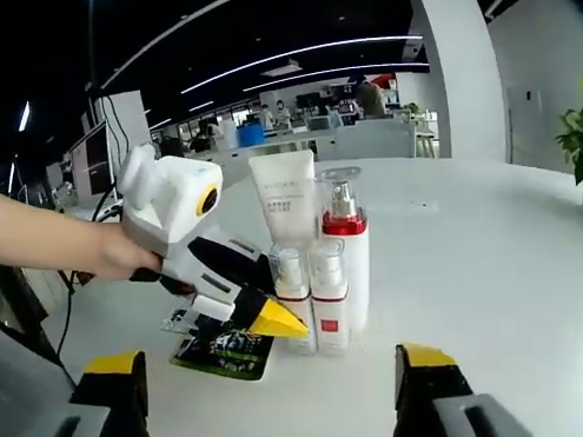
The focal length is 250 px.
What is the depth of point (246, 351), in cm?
25.0
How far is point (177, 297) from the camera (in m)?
0.375
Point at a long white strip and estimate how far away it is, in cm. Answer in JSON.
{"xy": [402, 65], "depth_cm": 378.7}
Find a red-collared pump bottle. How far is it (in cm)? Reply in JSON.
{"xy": [344, 213], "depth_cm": 19.5}
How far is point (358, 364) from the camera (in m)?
0.206
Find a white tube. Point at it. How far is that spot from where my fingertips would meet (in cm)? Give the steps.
Where the fingertips would meet: pixel (291, 342), depth ≈ 12.8 cm
White tube: pixel (284, 177), depth ≈ 20.8 cm
Forward = object depth - fingertip depth = 20.8 - 12.8 = 8.0 cm
Right of the fingertips ≈ 0.1 cm
Down from the fingertips ≈ -11.1 cm
Distance = √(forward² + right² + down²) = √(8.0² + 0.1² + (-11.1)²) = 13.7 cm
